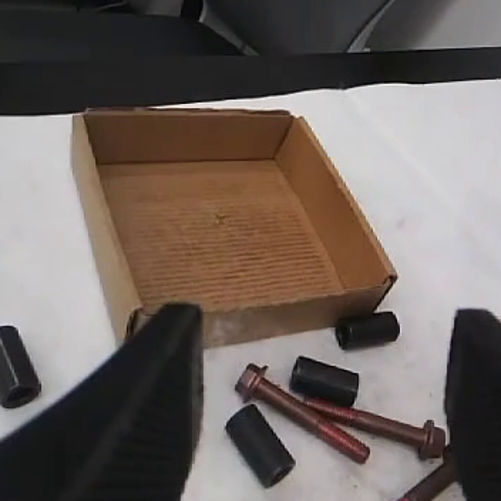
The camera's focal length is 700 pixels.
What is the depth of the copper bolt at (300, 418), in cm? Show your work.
True size: about 7.0 cm
Edges: (242, 373), (354, 460)
Size in pixels = sqrt((354 - 242)^2 + (460 - 373)^2) = 142 px
Distance = focal length * true size / size in pixels = 700 * 7.0 / 142 = 34.5 cm
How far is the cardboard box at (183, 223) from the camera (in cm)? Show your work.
True size: about 15.7 cm
Edges: (91, 240), (349, 195)
Size in pixels = sqrt((349 - 91)^2 + (240 - 195)^2) = 262 px
Distance = focal length * true size / size in pixels = 700 * 15.7 / 262 = 41.9 cm
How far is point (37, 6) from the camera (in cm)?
181.2
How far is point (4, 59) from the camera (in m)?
1.006
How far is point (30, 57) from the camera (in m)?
1.027
